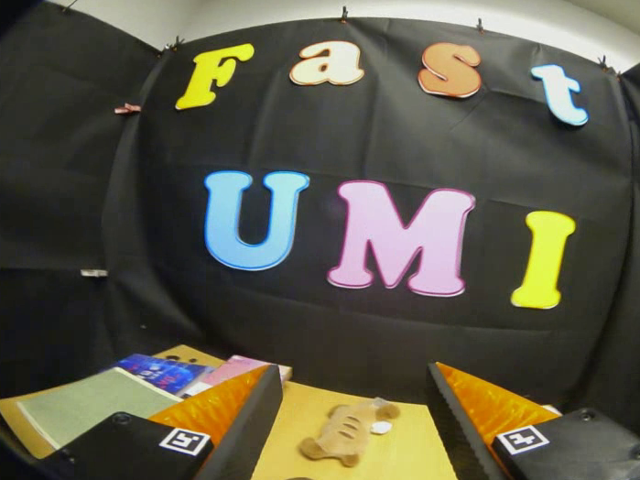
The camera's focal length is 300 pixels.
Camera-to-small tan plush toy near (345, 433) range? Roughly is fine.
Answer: 44 cm
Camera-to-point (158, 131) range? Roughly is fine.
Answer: 109 cm
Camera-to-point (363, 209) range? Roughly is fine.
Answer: 80 cm
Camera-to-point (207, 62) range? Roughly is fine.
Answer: 106 cm
